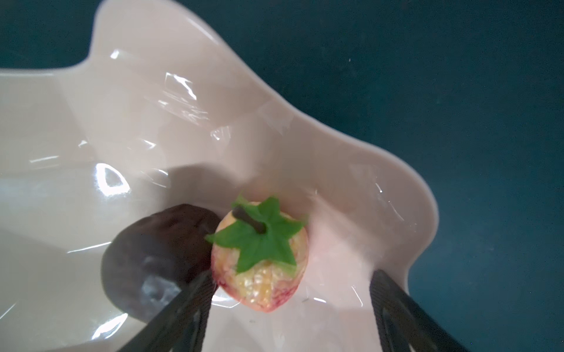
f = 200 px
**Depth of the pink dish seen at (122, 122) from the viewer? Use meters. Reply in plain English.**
Roughly 0.098 m from the viewpoint.

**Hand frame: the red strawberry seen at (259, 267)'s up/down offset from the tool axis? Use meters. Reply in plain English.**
Looks like 0.017 m up.

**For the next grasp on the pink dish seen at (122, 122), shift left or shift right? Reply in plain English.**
My answer: left.

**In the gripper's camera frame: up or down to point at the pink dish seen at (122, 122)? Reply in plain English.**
Go up to aim at the pink dish seen at (122, 122).

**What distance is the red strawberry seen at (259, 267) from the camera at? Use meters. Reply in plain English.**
Looks like 0.084 m.

